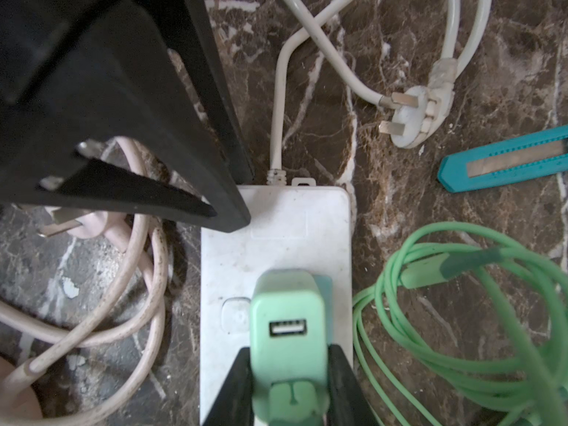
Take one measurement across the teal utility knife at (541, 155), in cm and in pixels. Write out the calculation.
Physical size ≈ 2.8 cm
Opposite edges: (536, 132), (546, 175)
Size in pixels = √((546 − 536)² + (175 − 132)²) = 44 px
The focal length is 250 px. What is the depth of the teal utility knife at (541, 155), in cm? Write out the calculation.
Distance = focal length × physical size / size in pixels = 250 × 2.8 / 44 = 15.9 cm
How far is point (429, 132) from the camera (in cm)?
14.8
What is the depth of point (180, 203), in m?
0.098
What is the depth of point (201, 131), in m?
0.074
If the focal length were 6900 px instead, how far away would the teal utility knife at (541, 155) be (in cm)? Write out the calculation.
Distance = focal length × physical size / size in pixels = 6900 × 2.8 / 44 = 439.1 cm
